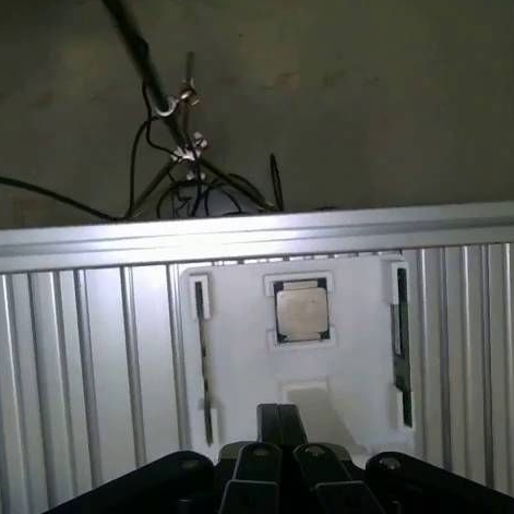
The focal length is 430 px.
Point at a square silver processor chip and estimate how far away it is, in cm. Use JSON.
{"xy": [299, 300], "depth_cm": 35.5}
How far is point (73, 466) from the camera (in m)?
0.370
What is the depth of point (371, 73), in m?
1.226
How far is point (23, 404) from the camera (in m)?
0.365
